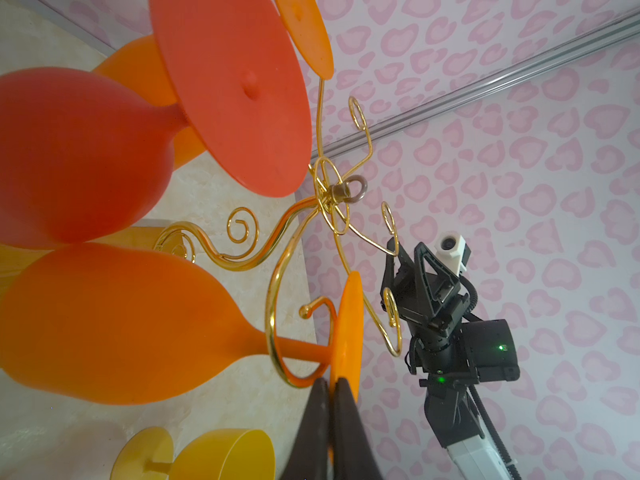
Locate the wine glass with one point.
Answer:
(121,324)

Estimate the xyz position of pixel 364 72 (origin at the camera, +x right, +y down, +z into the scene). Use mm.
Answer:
(97, -341, 581)

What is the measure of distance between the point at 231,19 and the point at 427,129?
0.762 meters

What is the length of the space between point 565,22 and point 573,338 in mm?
632

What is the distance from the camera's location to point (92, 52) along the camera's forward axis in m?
0.391

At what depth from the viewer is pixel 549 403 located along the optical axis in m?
0.590

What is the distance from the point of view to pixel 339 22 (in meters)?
0.465

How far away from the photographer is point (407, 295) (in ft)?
1.161

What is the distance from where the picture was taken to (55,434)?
0.277 metres

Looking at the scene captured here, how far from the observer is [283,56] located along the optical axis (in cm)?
11.8

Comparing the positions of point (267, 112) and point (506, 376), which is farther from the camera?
point (506, 376)

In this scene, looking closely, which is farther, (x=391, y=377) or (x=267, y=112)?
(x=391, y=377)

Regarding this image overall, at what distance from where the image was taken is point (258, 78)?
0.327ft

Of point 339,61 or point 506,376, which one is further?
point 339,61

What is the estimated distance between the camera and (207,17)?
0.263 ft

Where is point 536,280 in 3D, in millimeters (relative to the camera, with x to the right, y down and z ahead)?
(513, 89, 618)

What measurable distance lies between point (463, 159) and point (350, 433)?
2.540 feet
